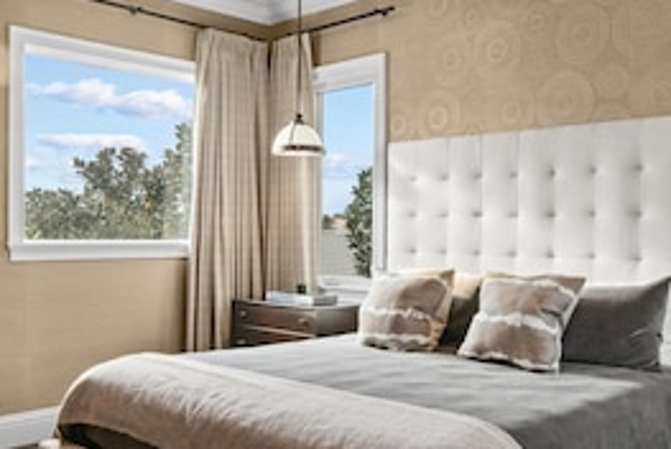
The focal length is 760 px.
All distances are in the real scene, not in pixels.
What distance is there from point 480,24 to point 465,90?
0.38 m

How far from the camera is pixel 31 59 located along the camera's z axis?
4452mm

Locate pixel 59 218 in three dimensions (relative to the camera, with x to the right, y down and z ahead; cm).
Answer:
(-164, -3, 459)

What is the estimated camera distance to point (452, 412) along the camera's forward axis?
87.6 inches

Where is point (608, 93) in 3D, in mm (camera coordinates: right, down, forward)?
(1357, -648, 3708)

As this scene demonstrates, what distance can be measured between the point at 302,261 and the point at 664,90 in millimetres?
2654

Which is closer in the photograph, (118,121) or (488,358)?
(488,358)

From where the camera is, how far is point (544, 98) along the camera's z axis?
397 cm

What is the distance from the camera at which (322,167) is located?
211 inches

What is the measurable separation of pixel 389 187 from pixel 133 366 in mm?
2266

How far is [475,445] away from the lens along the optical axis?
1.92 meters

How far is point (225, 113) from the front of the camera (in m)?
5.18

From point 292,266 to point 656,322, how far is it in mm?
2777

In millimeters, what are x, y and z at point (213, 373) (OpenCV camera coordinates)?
(-428, 530, 2684)

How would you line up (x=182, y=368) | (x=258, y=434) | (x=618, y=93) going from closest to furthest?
(x=258, y=434) → (x=182, y=368) → (x=618, y=93)

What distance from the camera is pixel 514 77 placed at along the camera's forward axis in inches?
162

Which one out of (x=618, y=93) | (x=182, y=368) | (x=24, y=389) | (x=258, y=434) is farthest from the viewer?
(x=24, y=389)

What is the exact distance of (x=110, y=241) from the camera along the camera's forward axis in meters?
4.78

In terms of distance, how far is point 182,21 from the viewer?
5060mm

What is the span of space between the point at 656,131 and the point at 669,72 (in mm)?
292

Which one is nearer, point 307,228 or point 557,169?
point 557,169

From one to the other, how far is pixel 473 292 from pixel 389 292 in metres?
0.41

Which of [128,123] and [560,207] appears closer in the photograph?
[560,207]
